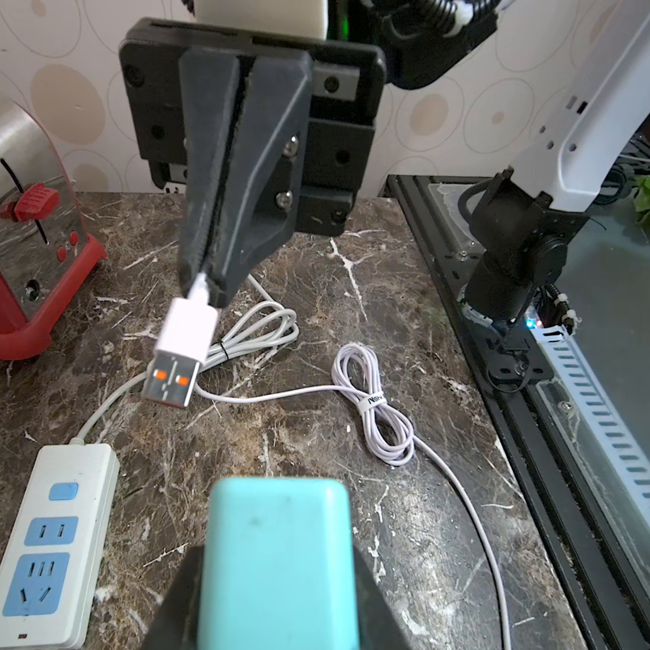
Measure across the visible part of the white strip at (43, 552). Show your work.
True span ≈ 6.5 cm
Edges: (8, 541), (98, 570)
Apparent span = sqrt((98 - 8)^2 + (570 - 541)^2) = 95 px
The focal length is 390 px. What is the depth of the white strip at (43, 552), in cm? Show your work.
Distance = focal length * true span / apparent span = 390 * 6.5 / 95 = 26.7 cm
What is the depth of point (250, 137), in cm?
12.6
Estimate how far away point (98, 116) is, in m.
0.607
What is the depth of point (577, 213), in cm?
33.9
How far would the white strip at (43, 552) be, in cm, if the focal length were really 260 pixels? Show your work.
Distance = focal length * true span / apparent span = 260 * 6.5 / 95 = 17.8 cm
